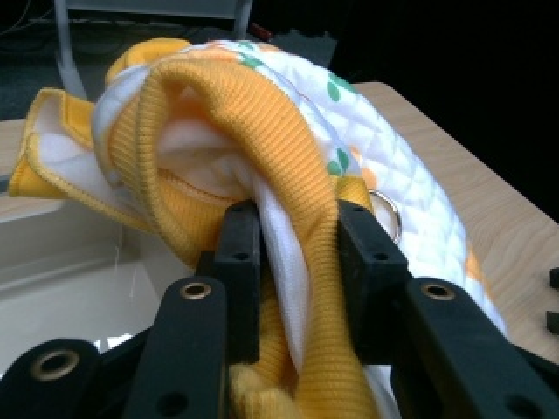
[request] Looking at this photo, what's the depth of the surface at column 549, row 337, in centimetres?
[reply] 38.6 cm
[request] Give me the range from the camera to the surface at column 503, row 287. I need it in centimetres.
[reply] 41.6 cm
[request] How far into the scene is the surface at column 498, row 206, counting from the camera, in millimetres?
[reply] 519 mm
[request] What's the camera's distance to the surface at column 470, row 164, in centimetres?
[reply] 57.2 cm
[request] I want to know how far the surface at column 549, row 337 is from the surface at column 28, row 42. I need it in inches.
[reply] 74.2 in
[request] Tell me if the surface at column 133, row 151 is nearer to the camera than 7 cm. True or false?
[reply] false
